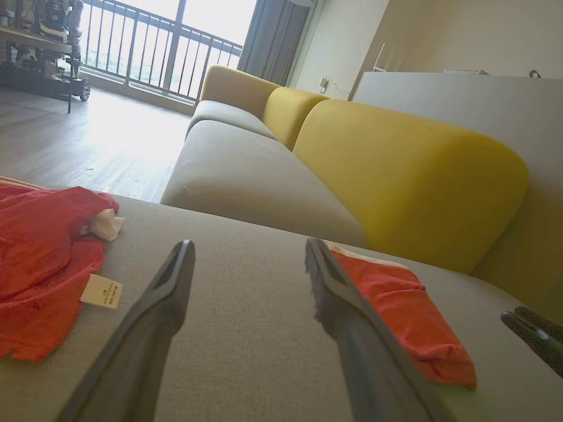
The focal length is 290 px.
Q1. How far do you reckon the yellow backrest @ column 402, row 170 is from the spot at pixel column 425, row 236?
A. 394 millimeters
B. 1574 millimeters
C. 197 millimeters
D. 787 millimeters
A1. C

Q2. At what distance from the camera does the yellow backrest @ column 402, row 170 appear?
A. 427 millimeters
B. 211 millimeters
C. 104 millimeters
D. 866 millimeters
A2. D

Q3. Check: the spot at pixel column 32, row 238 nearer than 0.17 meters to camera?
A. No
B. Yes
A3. A

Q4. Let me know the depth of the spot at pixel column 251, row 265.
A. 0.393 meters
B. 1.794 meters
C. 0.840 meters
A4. A

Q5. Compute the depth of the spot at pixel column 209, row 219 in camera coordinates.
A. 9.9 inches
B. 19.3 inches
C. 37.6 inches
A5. B

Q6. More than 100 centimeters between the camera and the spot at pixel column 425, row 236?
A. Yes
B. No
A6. B

